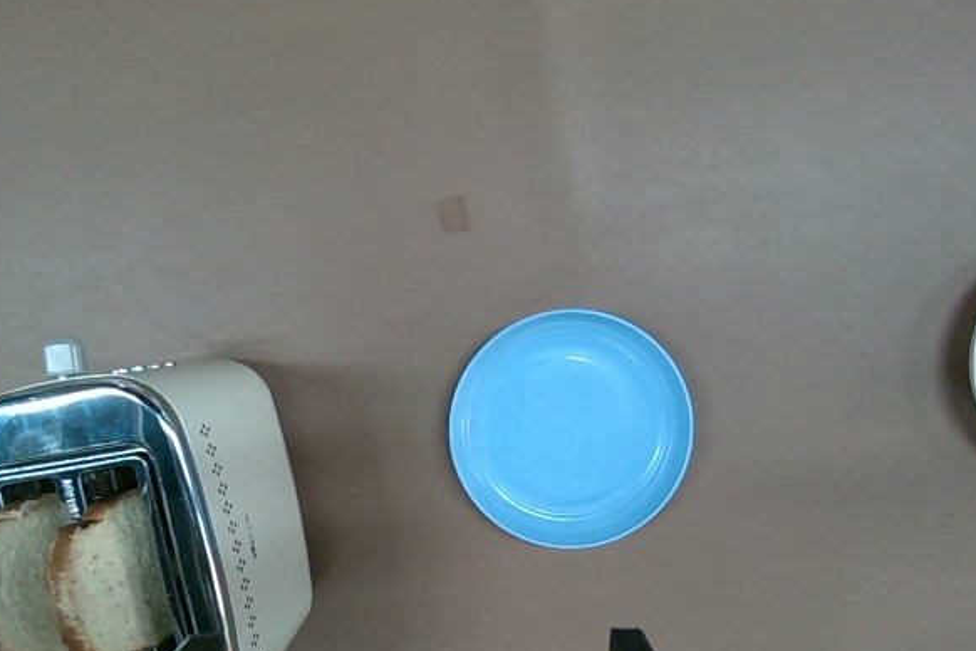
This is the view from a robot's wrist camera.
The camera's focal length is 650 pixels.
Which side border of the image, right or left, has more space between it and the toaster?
Right
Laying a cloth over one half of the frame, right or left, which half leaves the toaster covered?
Left
